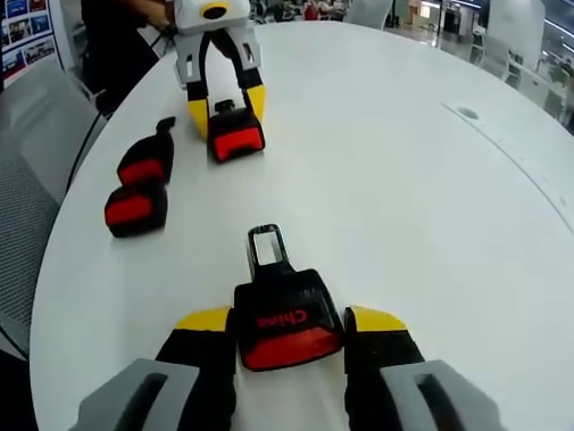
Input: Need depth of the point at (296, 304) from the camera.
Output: 111 mm
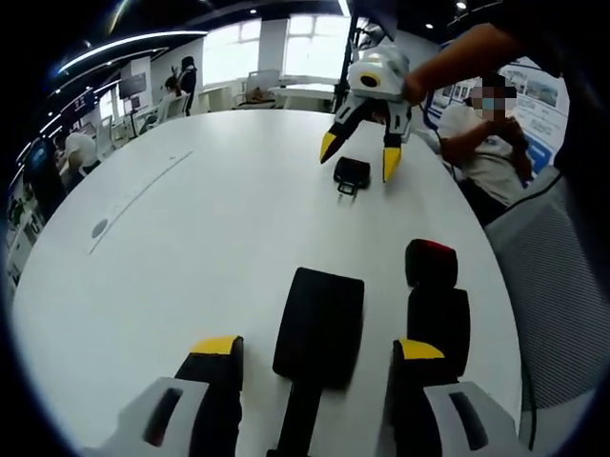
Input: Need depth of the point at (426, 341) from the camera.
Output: 114 mm
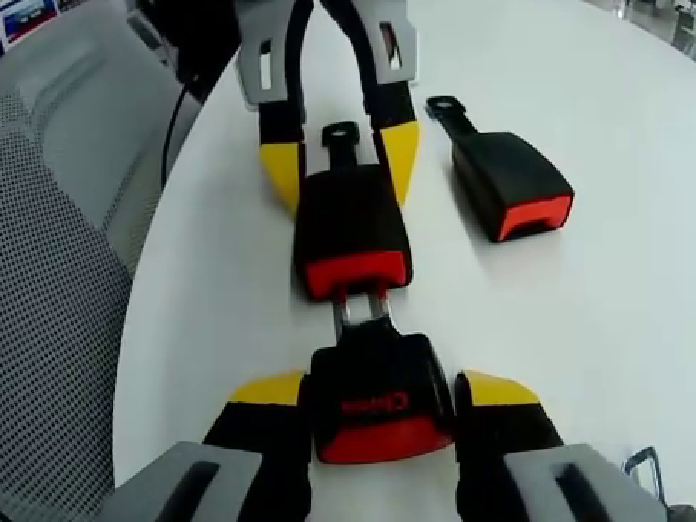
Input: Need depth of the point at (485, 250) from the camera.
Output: 159 mm
